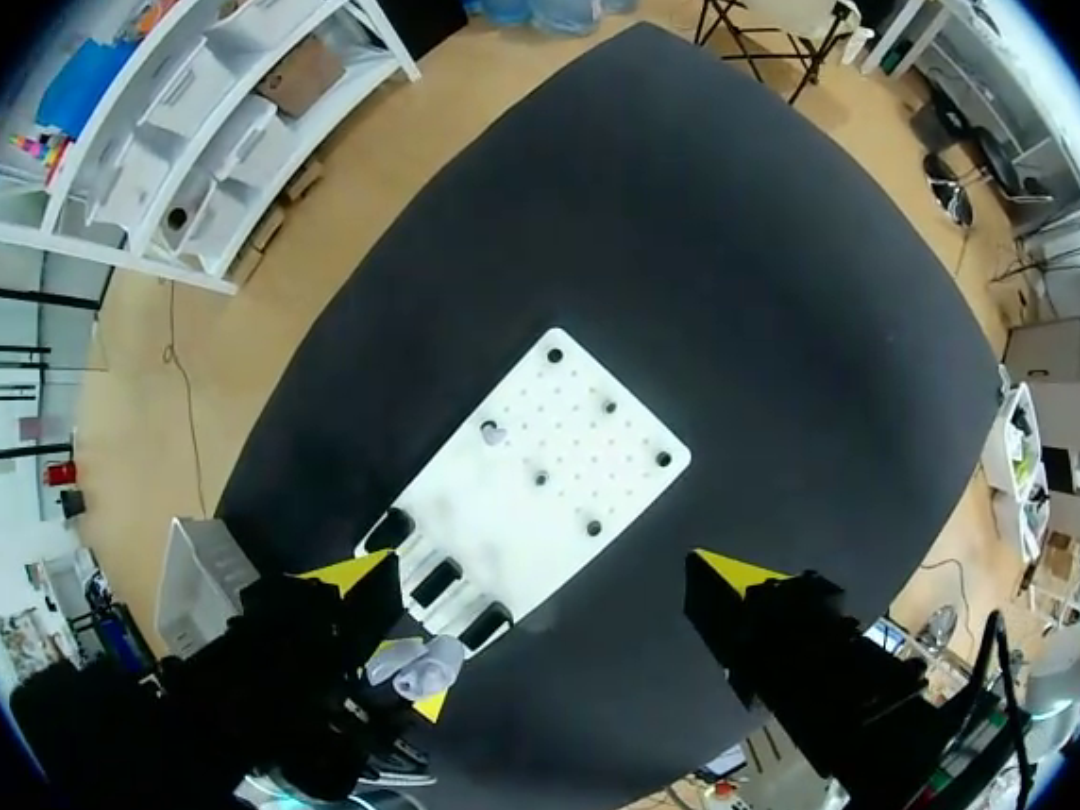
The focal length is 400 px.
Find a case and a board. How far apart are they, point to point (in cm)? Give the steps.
Case: at (418, 675), depth ≈ 18.2 cm
Board: at (548, 459), depth ≈ 32.4 cm
Difference in the image plane ≈ 13.2 cm
Depth difference = 32.4 − 18.2 = 14.2 cm
Total distance = √(difference in the image plane² + depth difference²) = √(13.2² + 14.2²) = 19.4 cm
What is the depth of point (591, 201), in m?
0.319
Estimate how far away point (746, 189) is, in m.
0.304
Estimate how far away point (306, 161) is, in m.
1.076
